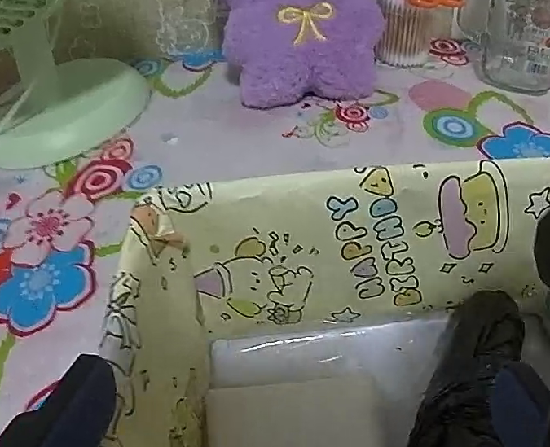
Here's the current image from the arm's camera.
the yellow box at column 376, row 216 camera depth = 19.1 centimeters
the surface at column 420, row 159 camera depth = 35.2 centimeters
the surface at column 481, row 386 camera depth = 16.4 centimeters
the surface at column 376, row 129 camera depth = 38.3 centimeters
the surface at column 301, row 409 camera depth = 19.1 centimeters
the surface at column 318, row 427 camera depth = 18.2 centimeters
